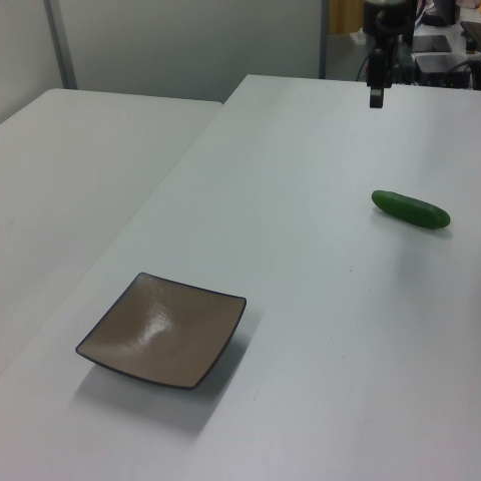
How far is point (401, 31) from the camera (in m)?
0.989
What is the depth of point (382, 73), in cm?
98.9
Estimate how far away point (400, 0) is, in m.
0.968
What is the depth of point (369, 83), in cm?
100.5
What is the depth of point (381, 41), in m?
0.995
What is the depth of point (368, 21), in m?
0.993
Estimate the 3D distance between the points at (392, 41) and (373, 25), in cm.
6.7
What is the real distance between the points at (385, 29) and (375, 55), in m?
0.046
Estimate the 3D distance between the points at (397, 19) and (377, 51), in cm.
5.9
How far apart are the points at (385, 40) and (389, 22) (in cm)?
2.9
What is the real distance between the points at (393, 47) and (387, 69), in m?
0.038
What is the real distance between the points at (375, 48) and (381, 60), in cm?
3.4
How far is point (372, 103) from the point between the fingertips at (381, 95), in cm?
5.7
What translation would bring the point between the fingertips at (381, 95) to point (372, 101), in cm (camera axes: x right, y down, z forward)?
-2.8, 2.1, -4.6
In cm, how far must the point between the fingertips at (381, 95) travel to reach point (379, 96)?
6.1
